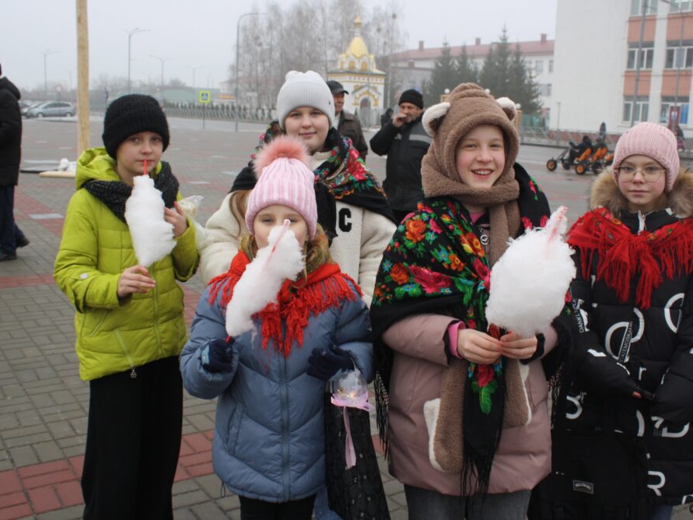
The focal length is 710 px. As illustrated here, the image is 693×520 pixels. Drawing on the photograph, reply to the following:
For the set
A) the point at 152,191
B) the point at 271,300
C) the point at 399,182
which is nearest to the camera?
the point at 271,300

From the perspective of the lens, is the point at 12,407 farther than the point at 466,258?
Yes

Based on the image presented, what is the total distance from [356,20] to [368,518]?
6587 cm

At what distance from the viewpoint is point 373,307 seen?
7.97 feet

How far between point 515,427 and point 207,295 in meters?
1.13

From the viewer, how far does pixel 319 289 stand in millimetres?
2449

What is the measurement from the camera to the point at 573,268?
6.66 ft

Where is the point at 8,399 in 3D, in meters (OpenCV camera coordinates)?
(-2.30, 0.95, 4.88)

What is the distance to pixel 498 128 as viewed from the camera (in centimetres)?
239

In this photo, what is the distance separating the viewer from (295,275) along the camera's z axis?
2.27 metres

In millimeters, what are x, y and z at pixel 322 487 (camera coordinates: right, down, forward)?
(-84, 790, 2472)

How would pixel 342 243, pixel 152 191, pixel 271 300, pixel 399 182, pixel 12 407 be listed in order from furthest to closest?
pixel 399 182, pixel 12 407, pixel 342 243, pixel 152 191, pixel 271 300

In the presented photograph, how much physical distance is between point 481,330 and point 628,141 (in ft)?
4.01

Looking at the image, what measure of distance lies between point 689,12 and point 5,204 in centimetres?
4945

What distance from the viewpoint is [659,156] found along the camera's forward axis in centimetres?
285

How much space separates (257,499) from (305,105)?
179 centimetres

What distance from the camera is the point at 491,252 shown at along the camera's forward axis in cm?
234

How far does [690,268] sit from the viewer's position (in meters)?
2.76

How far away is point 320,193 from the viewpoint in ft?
9.77

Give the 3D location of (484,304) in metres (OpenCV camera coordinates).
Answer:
(0.44, 0.14, 2.24)

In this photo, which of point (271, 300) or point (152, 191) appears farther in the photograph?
point (152, 191)

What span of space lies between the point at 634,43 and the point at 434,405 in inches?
2163

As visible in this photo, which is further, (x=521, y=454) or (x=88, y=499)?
(x=88, y=499)
